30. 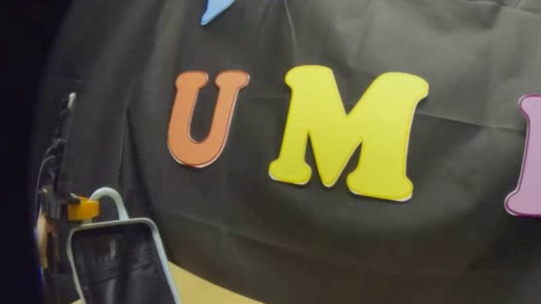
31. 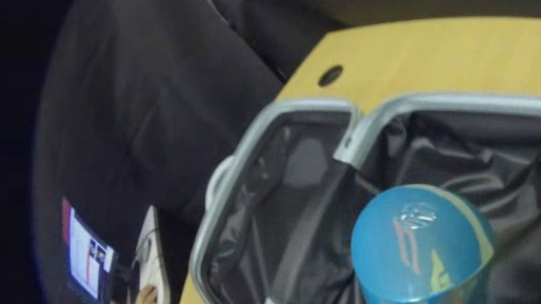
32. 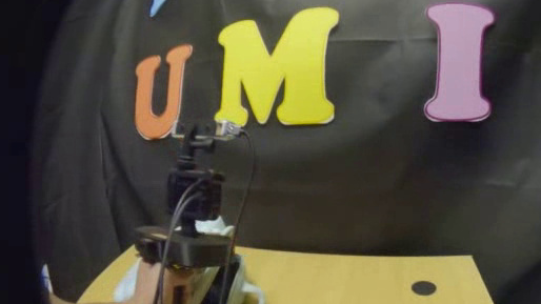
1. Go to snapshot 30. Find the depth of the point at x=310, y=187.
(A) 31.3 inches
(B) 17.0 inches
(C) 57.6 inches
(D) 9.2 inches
A
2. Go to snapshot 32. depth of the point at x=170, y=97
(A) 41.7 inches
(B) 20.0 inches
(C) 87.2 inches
A
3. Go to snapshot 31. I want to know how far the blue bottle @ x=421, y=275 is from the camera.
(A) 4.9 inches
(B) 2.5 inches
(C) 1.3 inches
B
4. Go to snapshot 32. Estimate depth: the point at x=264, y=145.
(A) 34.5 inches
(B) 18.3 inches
A
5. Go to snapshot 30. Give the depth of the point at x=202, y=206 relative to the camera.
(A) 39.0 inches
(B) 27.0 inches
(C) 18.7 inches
A
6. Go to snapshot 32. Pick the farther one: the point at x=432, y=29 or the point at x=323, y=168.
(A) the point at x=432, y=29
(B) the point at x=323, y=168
B
